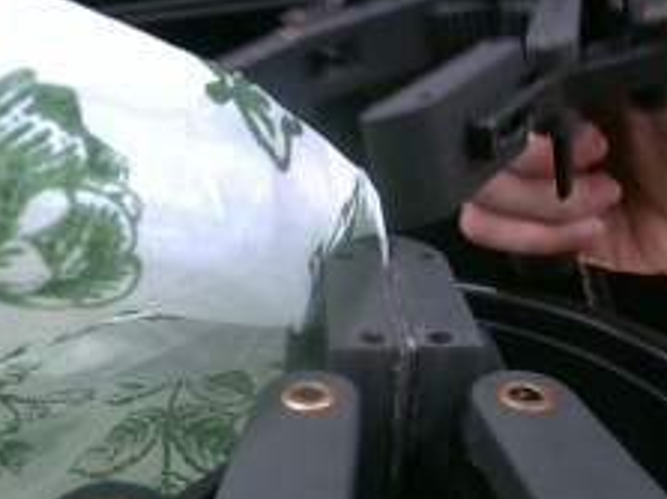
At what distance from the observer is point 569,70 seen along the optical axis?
0.469ft

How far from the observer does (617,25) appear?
6.20 inches

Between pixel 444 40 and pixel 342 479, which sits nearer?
pixel 342 479

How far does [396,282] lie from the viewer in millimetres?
100

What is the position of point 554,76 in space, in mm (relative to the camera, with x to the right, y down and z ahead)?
(48, -38, 143)

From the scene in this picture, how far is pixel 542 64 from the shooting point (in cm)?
14.4

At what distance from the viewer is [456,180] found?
0.425 ft

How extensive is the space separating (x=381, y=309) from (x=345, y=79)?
11.6 centimetres

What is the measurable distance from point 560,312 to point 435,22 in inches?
4.54

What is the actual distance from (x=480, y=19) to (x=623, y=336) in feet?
0.39

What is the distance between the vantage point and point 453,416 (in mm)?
83

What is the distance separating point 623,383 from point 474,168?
5.16 inches

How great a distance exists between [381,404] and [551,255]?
165 mm

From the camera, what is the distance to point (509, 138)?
0.450 ft

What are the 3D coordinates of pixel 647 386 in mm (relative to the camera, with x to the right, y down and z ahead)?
(104, 46, 218)

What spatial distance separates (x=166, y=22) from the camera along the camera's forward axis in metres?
1.30

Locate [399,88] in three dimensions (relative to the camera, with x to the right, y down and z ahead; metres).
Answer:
(0.020, -0.049, 0.196)

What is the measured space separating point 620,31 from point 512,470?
0.13m

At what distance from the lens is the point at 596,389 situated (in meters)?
0.23
